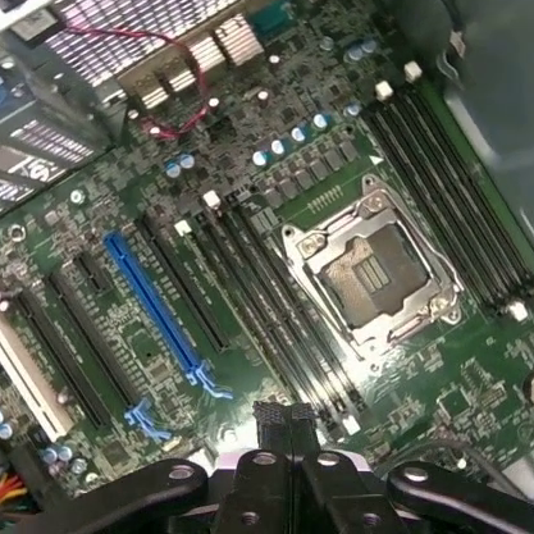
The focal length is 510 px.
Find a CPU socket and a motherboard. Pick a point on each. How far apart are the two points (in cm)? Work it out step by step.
CPU socket: at (368, 265), depth ≈ 29.9 cm
Motherboard: at (319, 249), depth ≈ 29.3 cm
Difference across the image ≈ 3.1 cm
Depth difference = 29.9 - 29.3 = 0.6 cm
Total distance = √(difference across the image² + depth difference²) = √(3.1² + 0.6²) = 3.2 cm
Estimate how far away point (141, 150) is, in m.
0.295
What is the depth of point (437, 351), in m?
0.300
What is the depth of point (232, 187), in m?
0.296
